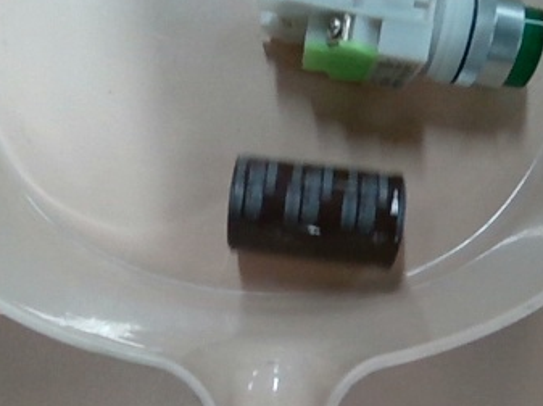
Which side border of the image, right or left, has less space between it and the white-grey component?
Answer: right
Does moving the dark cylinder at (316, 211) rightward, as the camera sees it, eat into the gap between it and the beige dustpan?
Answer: no
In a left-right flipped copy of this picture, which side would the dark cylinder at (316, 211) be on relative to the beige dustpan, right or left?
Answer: left
